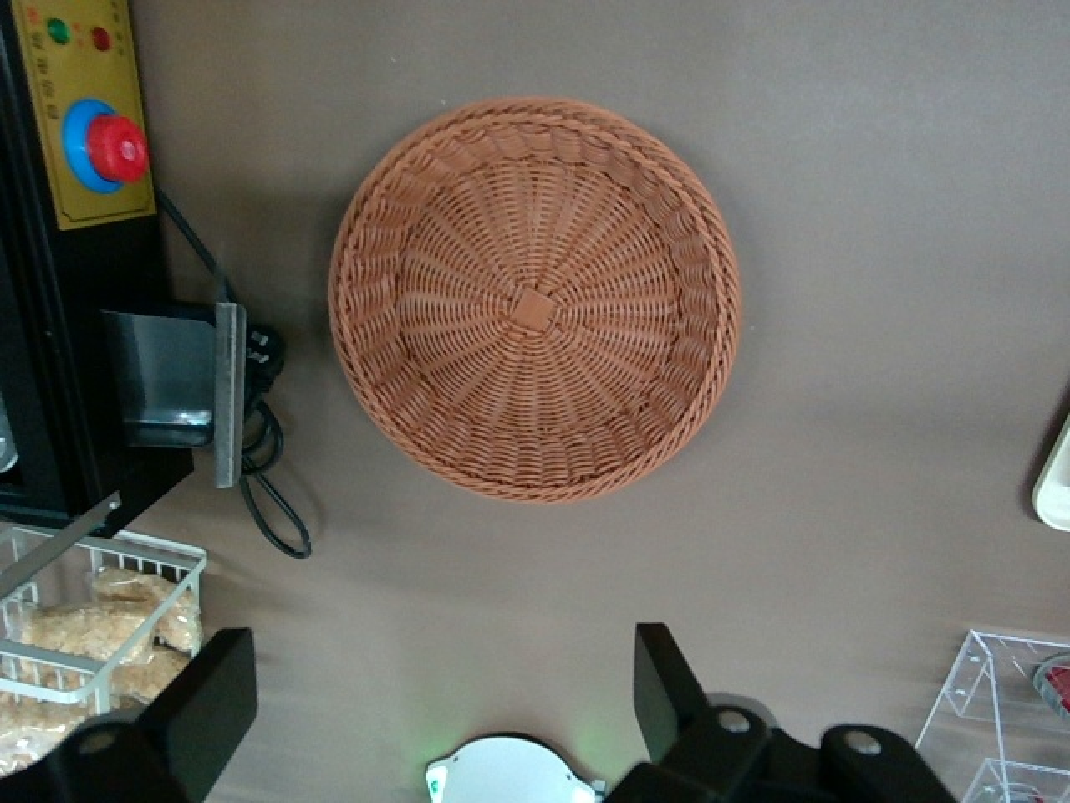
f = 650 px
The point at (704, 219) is 5.4 cm above the table.
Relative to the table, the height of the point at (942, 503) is 0.0 cm.
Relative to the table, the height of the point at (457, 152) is 3.4 cm.
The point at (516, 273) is 1.8 cm above the table.
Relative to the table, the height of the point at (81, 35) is 5.9 cm.
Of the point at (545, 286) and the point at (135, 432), the point at (545, 286) is lower.
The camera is 49.6 cm above the table.
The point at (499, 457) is 3.3 cm above the table.
